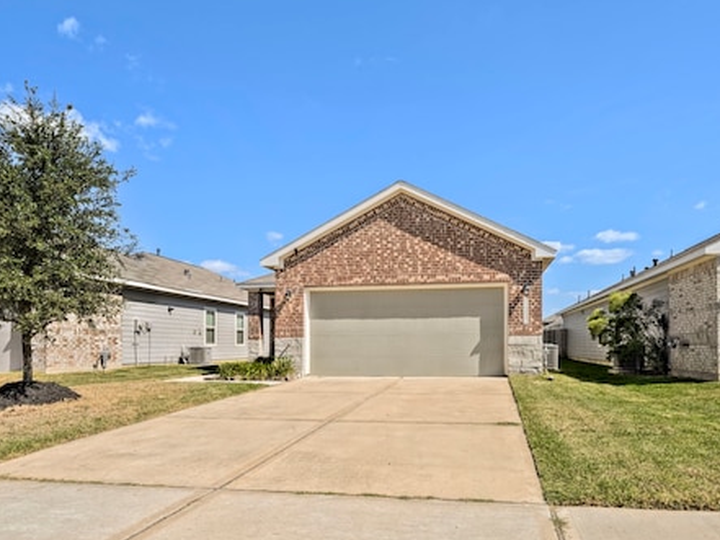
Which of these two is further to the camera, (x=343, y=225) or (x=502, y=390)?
(x=343, y=225)

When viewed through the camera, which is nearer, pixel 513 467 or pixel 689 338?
pixel 513 467

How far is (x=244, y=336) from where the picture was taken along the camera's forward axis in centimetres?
3359

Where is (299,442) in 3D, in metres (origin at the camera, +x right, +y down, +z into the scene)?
(-0.73, 2.08, 7.40)

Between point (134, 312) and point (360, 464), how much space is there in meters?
19.0

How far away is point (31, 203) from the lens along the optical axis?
10733 mm

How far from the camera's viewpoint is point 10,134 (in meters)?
11.2

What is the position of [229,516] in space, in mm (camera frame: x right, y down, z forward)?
(-983, 1852, 4571)

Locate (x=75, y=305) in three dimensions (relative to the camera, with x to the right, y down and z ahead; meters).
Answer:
(-5.30, 0.67, 11.27)

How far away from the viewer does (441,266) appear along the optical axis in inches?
663

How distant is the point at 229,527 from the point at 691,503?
3516mm

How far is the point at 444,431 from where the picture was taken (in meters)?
8.24

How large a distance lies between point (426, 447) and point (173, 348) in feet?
68.1

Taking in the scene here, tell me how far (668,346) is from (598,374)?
2.04 metres

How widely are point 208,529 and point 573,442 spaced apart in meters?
4.64

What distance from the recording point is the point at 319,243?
691 inches

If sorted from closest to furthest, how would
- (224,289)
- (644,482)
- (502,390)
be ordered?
(644,482)
(502,390)
(224,289)

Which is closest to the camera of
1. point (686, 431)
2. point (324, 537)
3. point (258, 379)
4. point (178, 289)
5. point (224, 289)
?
point (324, 537)

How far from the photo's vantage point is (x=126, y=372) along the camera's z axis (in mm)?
19418

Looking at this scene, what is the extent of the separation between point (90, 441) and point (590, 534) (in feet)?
19.9

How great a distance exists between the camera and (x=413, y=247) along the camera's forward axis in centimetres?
1699

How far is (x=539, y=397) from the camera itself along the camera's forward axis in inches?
462

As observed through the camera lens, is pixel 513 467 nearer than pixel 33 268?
Yes
